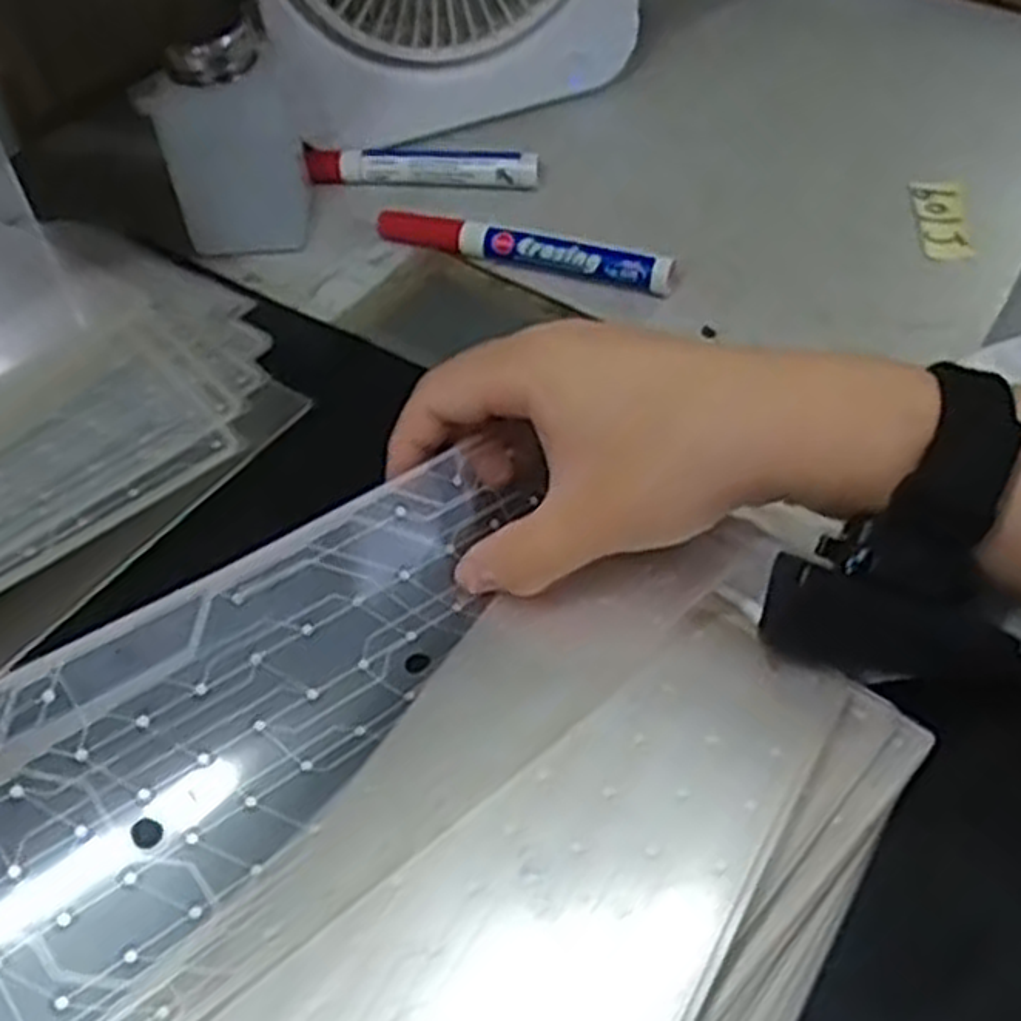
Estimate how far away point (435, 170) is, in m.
0.513
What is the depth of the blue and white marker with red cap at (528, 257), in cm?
47.8
